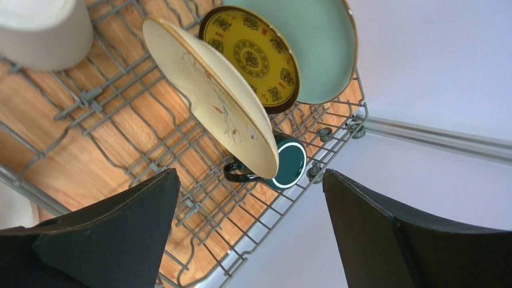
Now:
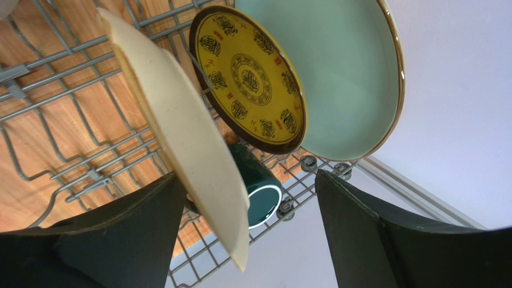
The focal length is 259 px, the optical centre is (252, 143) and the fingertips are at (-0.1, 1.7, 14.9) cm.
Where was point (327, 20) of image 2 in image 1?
out of view
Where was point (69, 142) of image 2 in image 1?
[133, 143]
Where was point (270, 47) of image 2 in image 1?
[256, 23]
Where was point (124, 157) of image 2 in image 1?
[172, 150]
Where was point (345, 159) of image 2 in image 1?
[337, 95]
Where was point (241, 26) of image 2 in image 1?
[232, 18]
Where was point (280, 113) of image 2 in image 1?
[279, 74]
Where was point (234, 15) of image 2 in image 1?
[225, 11]
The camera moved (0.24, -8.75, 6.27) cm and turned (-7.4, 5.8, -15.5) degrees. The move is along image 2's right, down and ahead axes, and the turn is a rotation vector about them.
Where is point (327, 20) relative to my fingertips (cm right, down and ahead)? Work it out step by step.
In image 1: out of view, so can't triangulate
Estimated depth ~ 18.7 cm
Right of the camera = (x - centre x) * depth / focal length = (327 - 252) * 18.7 / 259 = 5.4 cm
Down from the camera = (y - centre y) * depth / focal length = (20 - 143) * 18.7 / 259 = -8.9 cm
From the fingertips = (right, down, depth) - fingertips = (5.4, -8.9, 18.7) - (-0.1, 1.7, 14.9) = (5.5, -10.6, 3.8) cm
Is that point where the fingertips would close? no
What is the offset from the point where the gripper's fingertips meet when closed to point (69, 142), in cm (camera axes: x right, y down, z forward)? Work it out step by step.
In image 1: (133, 143)
Lens distortion: small
With the camera's turn undone = (133, 143) rotated by (7.4, -5.8, 15.5) degrees = (107, 71)
Parallax in y = 71 - 142 = -71 px
Pixels from centre = 71 - 143 = -72 px
Depth = (focal length * move down - pixels from centre * move ahead) / parallax = (259 * (-8.75) - (-72) * 6.27) / (-71) = (-2266.25 - (-451.44)) / (-71) = -1814.81 / (-71) = 25.6 cm
Right of the camera ~ -18.4 cm
Down from the camera ~ -0.1 cm
From the fingertips = (right, down, depth) - fingertips = (-18.4, -0.1, 25.6) - (-0.1, 1.7, 14.9) = (-18.3, -1.8, 10.7) cm
Is that point where the fingertips would close? no
